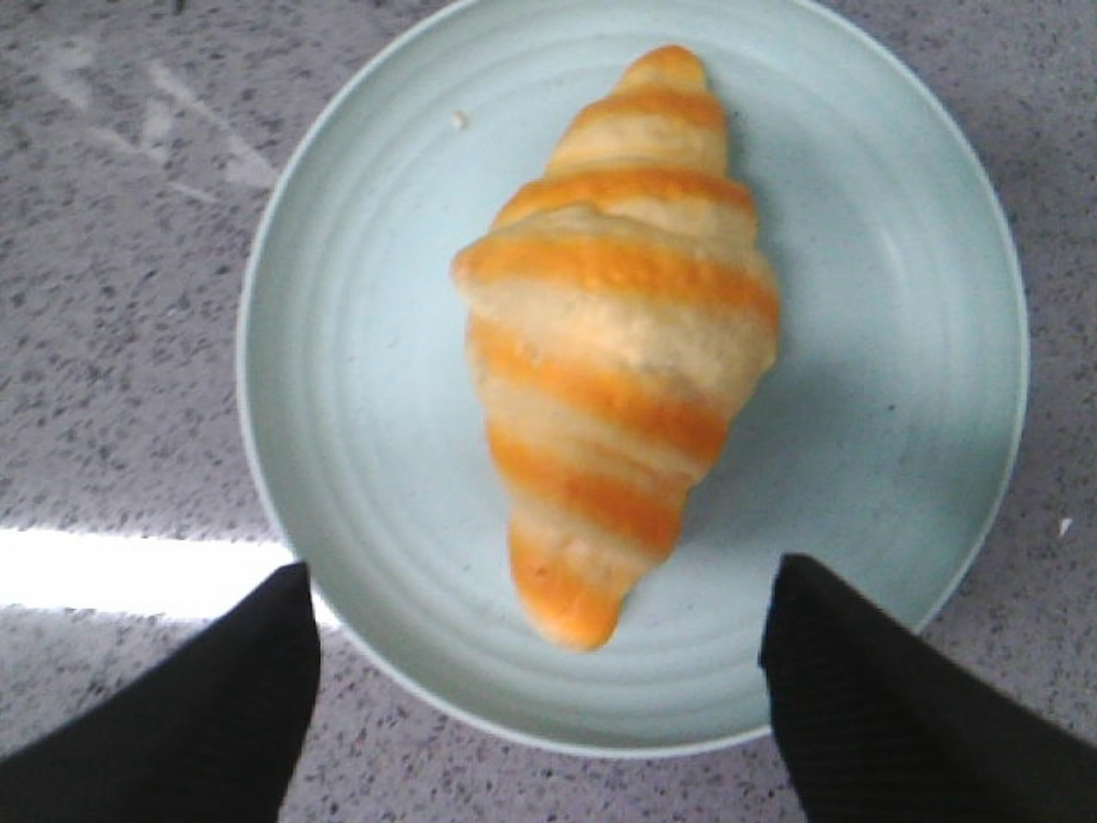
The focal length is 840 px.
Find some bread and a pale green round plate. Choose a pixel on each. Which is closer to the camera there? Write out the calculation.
Bread: pixel (619, 287), depth ≈ 19.1 cm
Pale green round plate: pixel (866, 462), depth ≈ 23.8 cm
Compare the depths: 19.1 < 23.8
Closer: bread
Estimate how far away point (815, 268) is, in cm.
24.0
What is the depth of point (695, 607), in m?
0.236
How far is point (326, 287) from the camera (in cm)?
22.8
